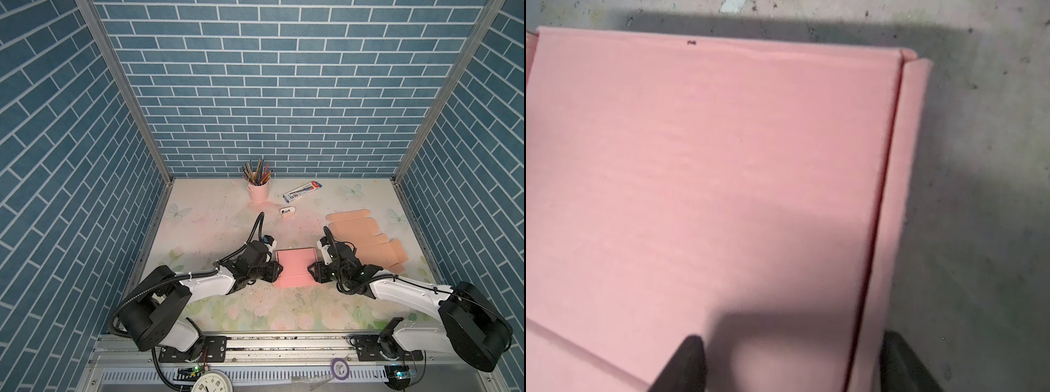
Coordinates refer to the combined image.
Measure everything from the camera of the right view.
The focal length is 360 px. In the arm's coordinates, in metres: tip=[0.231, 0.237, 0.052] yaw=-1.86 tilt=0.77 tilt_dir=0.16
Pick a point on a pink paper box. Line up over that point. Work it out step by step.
Pink paper box: at (698, 172)
Where the gripper would land: (782, 353)
Gap right in the image ~ -0.026 m
Gap up in the image ~ 0.045 m
Image right, in the arm's axes = (cos(yaw), sin(yaw)) = (cos(-1.86), sin(-1.86)) = (-0.285, -0.958)
Image up, in the arm's axes = (-sin(yaw), cos(yaw)) = (0.958, -0.285)
Move = gap right * image right + gap up * image up = -0.026 * (-0.285, -0.958) + 0.045 * (0.958, -0.285) = (0.051, 0.012) m
Goal = tip + move = (0.231, 0.237) + (0.051, 0.012) = (0.282, 0.249) m
Distance to move = sqrt(0.051**2 + 0.012**2) = 0.052 m
Lined up before the move (within 0.02 m)? 0.052 >= 0.02, so no
